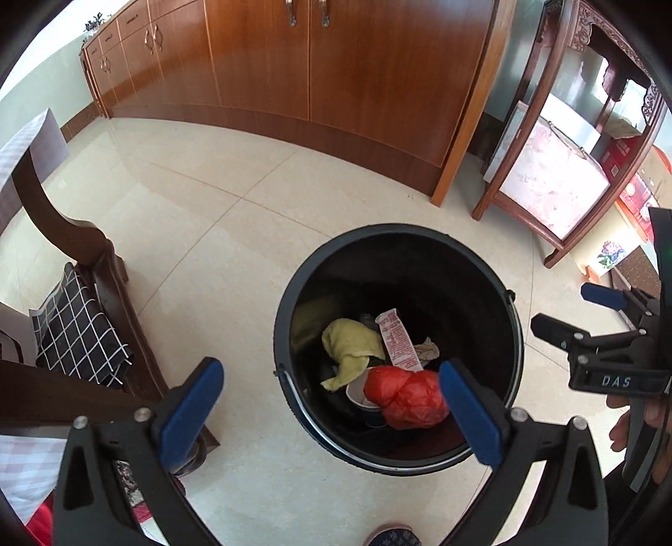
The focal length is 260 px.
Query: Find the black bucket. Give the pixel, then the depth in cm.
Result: (290, 294), 22cm
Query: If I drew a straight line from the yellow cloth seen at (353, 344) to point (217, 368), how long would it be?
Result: 27cm.
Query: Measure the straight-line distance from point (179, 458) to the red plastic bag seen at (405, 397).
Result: 25cm.
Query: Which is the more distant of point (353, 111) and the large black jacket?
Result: I can't answer that: there isn't a large black jacket in the photo.
